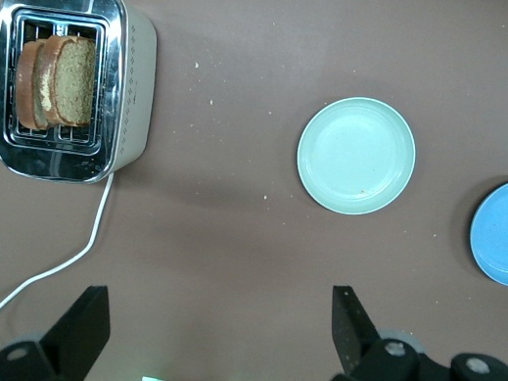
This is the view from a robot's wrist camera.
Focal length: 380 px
Operator: If a crop mistakenly cut the toaster out of the photo, which half was removed, left or right?
Robot: left
Operator: Which way should the toaster be pushed to move it toward the nearest side edge of the photo, left or right?
Robot: left
